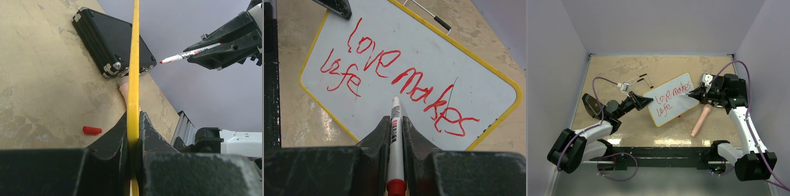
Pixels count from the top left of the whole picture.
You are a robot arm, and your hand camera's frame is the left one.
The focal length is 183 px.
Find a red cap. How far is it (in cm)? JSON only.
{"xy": [92, 130], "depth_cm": 36.3}
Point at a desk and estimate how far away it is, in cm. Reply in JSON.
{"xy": [36, 65], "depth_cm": 35.1}
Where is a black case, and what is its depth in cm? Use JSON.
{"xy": [106, 37], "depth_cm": 50.5}
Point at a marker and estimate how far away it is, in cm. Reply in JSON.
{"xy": [188, 54], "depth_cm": 29.5}
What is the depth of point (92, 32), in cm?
49.6
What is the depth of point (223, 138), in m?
0.478
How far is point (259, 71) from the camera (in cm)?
67.5
